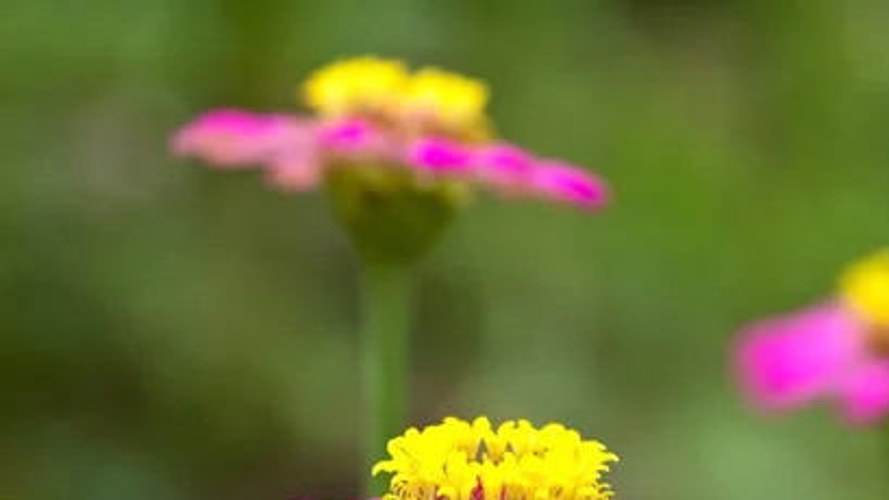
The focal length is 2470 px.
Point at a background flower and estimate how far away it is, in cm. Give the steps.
Location: (385, 140)
Endpoints: (190, 122), (603, 183)
Span in pixels = √((603 − 190)² + (183 − 122)²) = 417 px
Physical span ≈ 4.4 cm
Depth = focal length × physical span ÷ span in pixels = 2470 × 4.4 ÷ 417 = 26.1 cm
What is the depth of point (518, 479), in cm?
20.5
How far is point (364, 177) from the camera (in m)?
0.257
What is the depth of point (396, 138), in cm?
26.2
